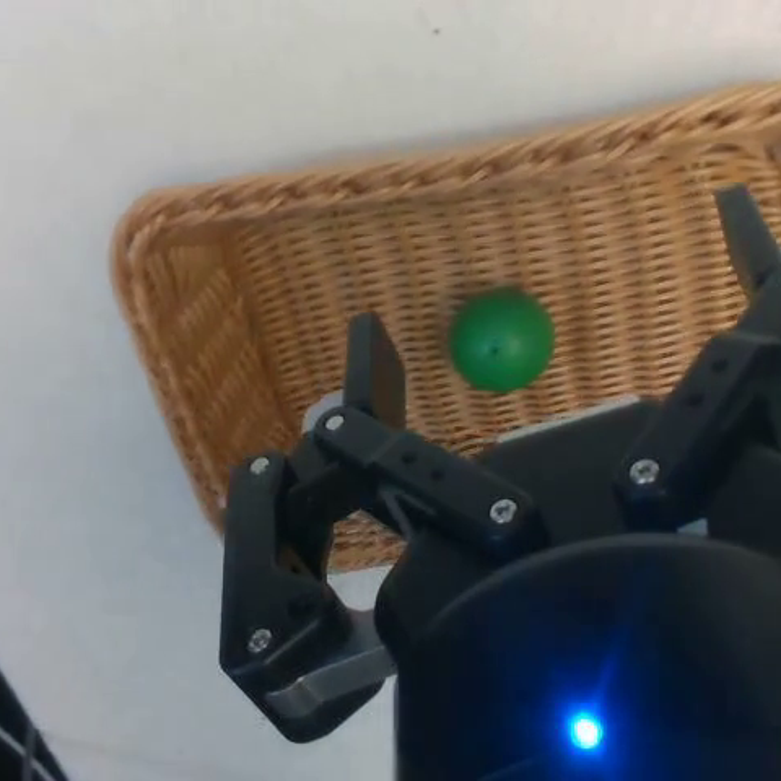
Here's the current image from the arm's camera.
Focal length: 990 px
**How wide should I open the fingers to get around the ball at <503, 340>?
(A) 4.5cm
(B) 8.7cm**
A

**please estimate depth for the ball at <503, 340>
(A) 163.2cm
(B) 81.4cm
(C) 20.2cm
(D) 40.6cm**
D

